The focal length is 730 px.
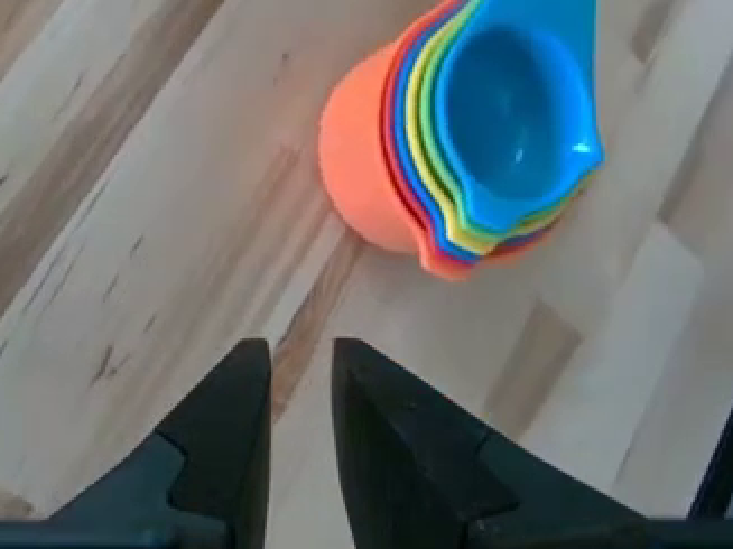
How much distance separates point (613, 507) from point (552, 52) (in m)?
0.204

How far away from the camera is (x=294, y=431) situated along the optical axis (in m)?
0.273

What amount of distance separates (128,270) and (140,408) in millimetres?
48

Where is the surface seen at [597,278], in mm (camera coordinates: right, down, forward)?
(102, 2, 350)

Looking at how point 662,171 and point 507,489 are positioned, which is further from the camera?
point 662,171

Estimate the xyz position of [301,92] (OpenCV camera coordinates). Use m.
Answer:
(-0.025, -0.069, 0.274)

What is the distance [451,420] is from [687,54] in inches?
13.97

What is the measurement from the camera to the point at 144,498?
59 millimetres

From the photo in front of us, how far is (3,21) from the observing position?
0.218 m

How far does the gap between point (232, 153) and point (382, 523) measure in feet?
0.644

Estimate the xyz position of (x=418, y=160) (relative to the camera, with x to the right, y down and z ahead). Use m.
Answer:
(0.015, -0.035, 0.225)

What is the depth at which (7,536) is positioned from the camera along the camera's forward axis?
0.033 m

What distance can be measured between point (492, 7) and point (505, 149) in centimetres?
4.6

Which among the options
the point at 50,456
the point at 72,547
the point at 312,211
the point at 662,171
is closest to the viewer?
the point at 72,547

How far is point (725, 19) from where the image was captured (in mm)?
394

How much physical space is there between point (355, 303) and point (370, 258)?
1.9cm

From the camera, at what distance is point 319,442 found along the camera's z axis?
0.914 feet

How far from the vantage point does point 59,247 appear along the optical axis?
0.228 meters

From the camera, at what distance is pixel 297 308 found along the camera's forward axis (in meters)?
0.273

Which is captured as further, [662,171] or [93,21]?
[662,171]

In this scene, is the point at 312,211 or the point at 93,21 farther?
the point at 312,211

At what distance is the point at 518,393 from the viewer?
0.327 metres

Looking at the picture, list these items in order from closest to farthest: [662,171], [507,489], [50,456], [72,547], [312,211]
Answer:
[72,547]
[507,489]
[50,456]
[312,211]
[662,171]
